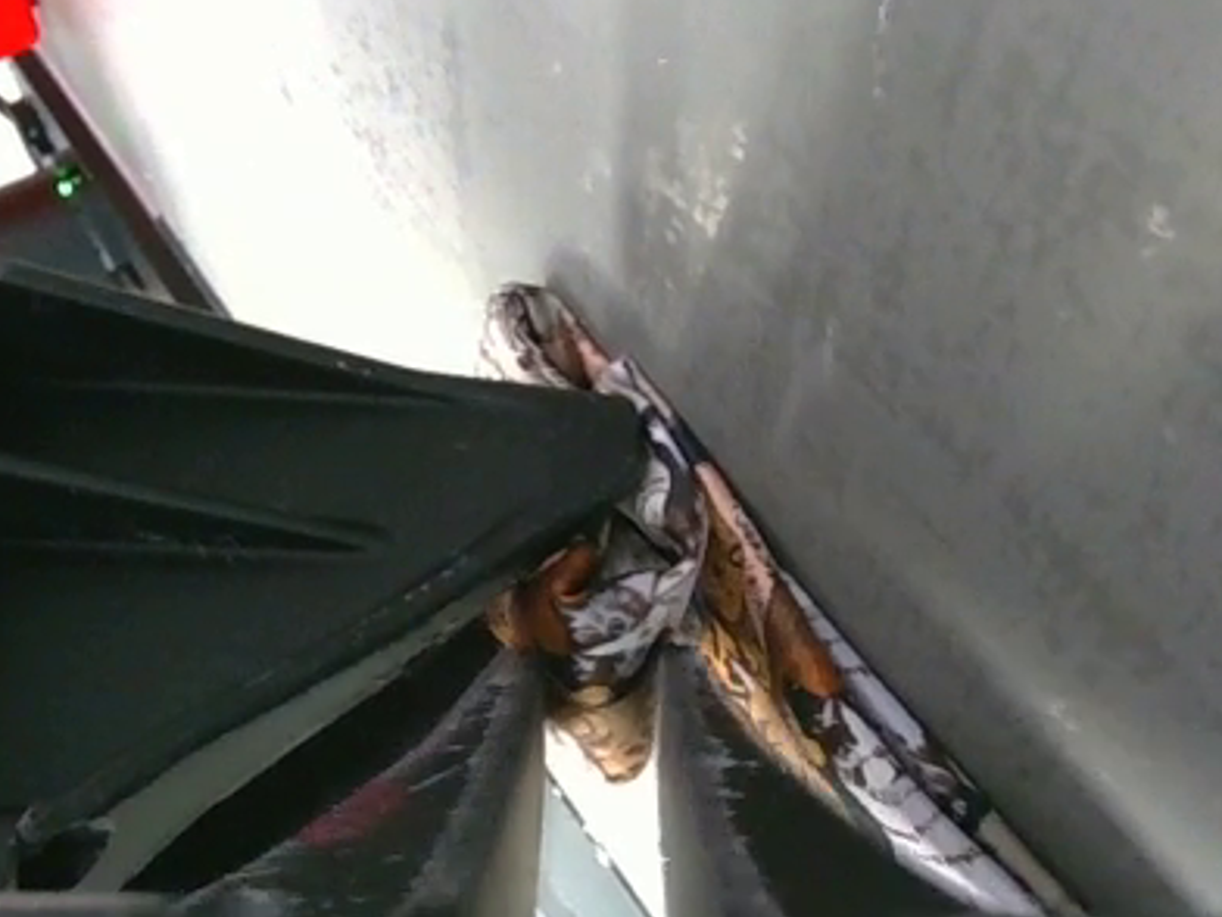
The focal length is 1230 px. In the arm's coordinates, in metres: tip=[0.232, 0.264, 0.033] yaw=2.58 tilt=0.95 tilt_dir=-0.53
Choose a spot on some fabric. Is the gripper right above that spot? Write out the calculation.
Fabric: pixel (684, 569)
Spot straight below the gripper: (694, 613)
Offset right in the image ≈ -0.002 m
Offset up in the image ≈ 0.008 m
Image right, in the arm's axes = (cos(yaw), sin(yaw)) = (cos(2.58), sin(2.58)) = (-0.846, 0.533)
Image up, in the arm's axes = (-sin(yaw), cos(yaw)) = (-0.533, -0.846)
Move = offset right × image right + offset up × image up = -0.002 × (-0.846, 0.533) + 0.008 × (-0.533, -0.846) = (-0.003, -0.008) m
New position = tip + move = (0.232, 0.264) + (-0.003, -0.008) = (0.229, 0.256) m
Distance to move = √((-0.003)² + (-0.008)²) = 0.009 m
Lined up (within 0.02 m)? 0.009 < 0.02, so yes
